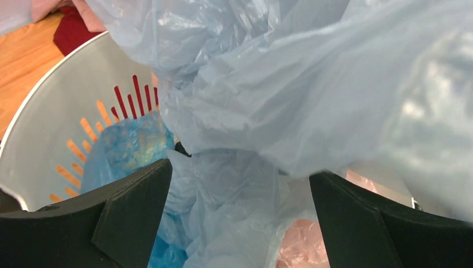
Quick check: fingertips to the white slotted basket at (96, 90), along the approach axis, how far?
approx. 11.3 centimeters

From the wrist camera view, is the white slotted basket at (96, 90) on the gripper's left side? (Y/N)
Y

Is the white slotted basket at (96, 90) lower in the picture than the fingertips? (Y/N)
N

